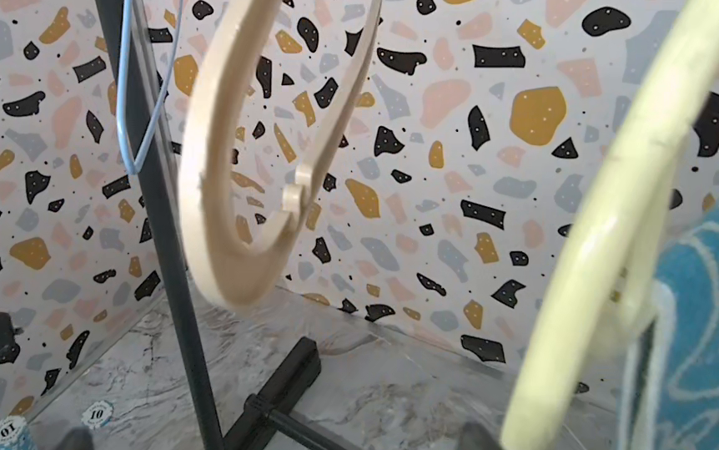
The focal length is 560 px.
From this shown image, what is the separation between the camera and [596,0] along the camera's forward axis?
54.0cm

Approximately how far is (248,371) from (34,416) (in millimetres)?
319

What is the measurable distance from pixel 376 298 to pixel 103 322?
44.7 cm

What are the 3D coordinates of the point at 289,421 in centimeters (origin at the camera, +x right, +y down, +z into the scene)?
(-8.8, 20.9, 69.2)

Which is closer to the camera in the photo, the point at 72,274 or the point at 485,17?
the point at 485,17

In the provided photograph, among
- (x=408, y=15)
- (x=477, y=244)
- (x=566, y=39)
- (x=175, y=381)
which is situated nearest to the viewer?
(x=566, y=39)

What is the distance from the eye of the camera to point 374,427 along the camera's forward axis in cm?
72.5

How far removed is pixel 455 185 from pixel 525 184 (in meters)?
0.082

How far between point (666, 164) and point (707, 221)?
95 mm

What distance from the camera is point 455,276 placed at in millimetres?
777

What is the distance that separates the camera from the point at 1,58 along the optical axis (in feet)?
2.124

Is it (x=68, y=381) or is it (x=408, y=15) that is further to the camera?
(x=68, y=381)

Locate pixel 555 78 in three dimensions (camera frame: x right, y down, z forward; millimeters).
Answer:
(194, -143, 592)

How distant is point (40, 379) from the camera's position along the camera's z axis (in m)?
0.815

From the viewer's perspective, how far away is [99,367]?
802mm

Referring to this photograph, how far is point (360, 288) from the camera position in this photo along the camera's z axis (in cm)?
86.6

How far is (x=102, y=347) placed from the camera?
0.898m

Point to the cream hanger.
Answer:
(646,142)
